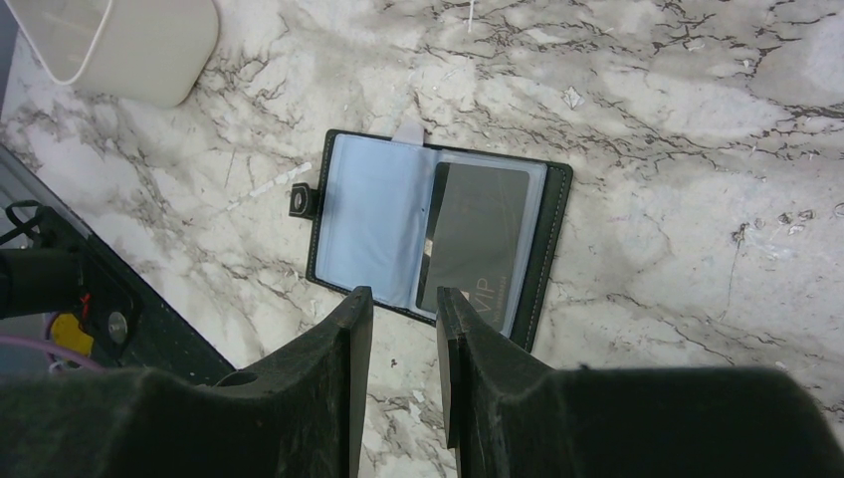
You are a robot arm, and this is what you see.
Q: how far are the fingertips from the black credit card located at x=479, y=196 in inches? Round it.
Something like 4 in.
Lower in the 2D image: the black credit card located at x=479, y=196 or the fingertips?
The fingertips are lower in the 2D image.
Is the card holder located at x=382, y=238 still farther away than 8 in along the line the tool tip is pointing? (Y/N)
N
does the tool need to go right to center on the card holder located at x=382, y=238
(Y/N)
N
